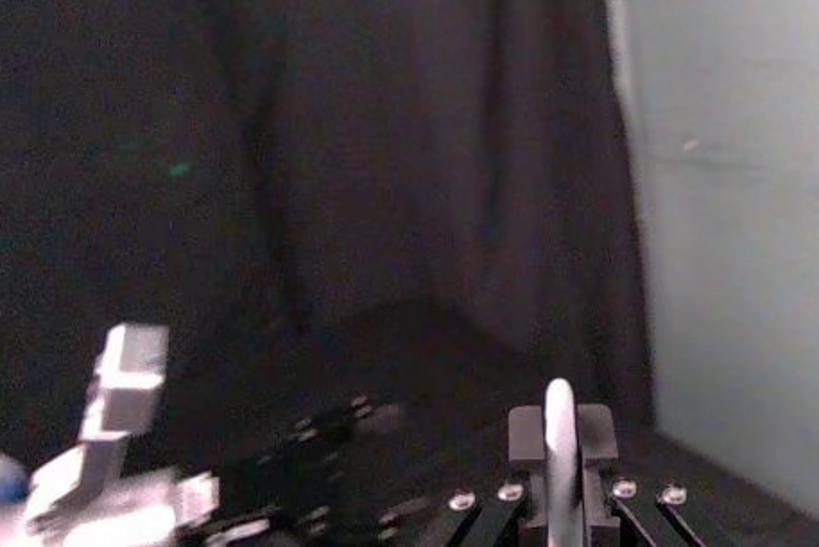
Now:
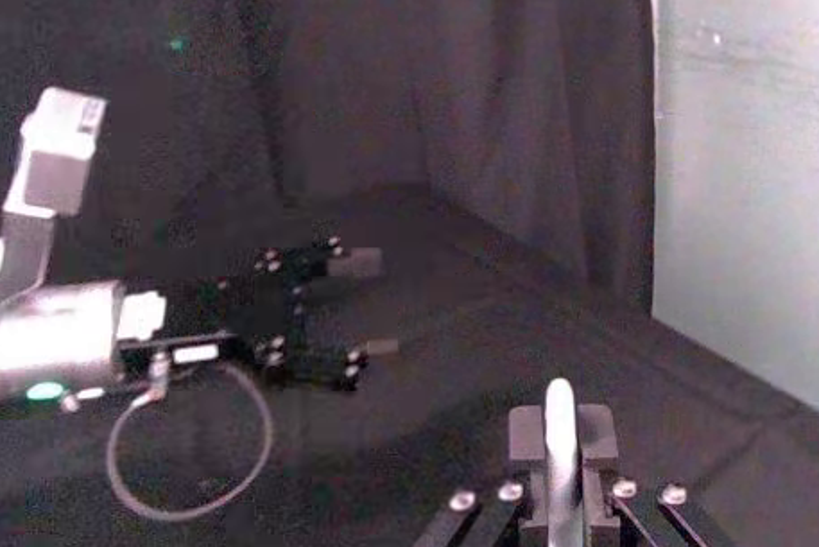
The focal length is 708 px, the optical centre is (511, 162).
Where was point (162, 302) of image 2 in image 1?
[214, 483]
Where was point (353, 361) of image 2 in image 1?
[389, 523]
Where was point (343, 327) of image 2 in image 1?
[367, 463]
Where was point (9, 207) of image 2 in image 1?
[88, 433]
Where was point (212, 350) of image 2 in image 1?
[261, 525]
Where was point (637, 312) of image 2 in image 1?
[640, 426]
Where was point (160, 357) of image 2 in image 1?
[215, 538]
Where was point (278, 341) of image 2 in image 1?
[319, 512]
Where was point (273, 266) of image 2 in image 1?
[306, 434]
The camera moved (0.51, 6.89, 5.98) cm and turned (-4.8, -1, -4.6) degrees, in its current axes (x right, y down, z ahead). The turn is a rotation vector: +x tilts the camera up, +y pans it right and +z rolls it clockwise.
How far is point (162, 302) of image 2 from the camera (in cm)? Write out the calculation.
In image 1: (214, 483)
Lens distortion: small
Corrected for the turn = (214, 483) rotated by (4.8, 1, 4.6) degrees = (216, 389)
Disparity in y = 389 - 302 = 87 px
Pixels from centre = 389 - 162 = 227 px
Depth = (focal length * move down - pixels from centre * move ahead) / disparity = (708 * 6.89 - 227 * 5.98) / 87 = (4878.12 - 1357.46) / 87 = 3520.66 / 87 = 40.5 cm
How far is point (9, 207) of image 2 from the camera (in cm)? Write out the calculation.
In image 1: (88, 433)
Lens distortion: small
Corrected for the turn = (88, 433) rotated by (4.8, 1, 4.6) degrees = (98, 332)
Disparity in y = 332 - 207 = 125 px
Pixels from centre = 332 - 162 = 170 px
Depth = (focal length * move down - pixels from centre * move ahead) / disparity = (708 * 6.89 - 170 * 5.98) / 125 = (4878.12 - 1016.6) / 125 = 3861.52 / 125 = 30.9 cm
